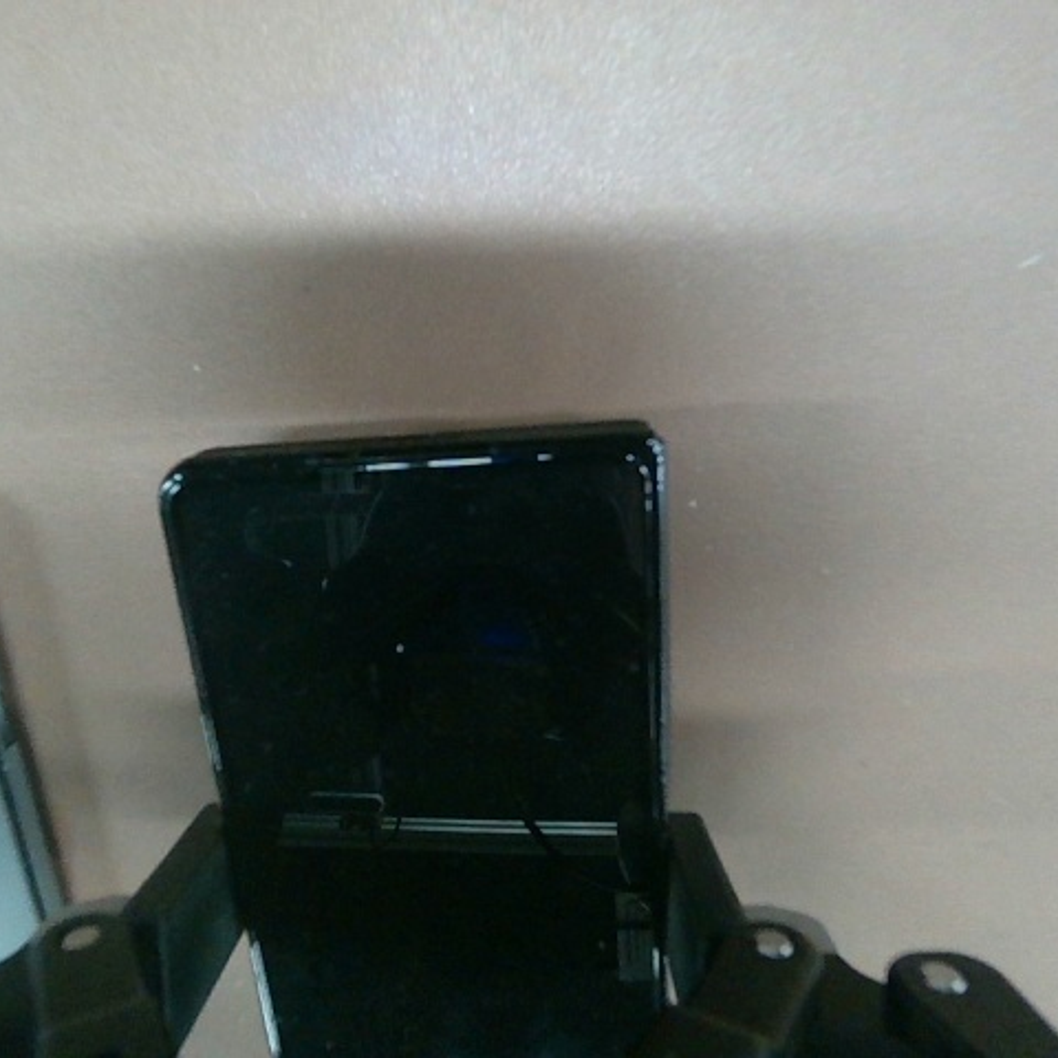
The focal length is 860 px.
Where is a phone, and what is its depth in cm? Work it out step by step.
Position in the image: (426, 616)
Edge pixels: (210, 743), (664, 740)
Apparent span = sqrt((664 - 210)^2 + (743 - 740)^2) = 454 px
True span: about 7.0 cm
Depth = focal length * true span / apparent span = 860 * 7.0 / 454 = 13.3 cm
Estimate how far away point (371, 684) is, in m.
0.127
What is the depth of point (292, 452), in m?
0.119
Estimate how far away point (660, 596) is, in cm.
12.2
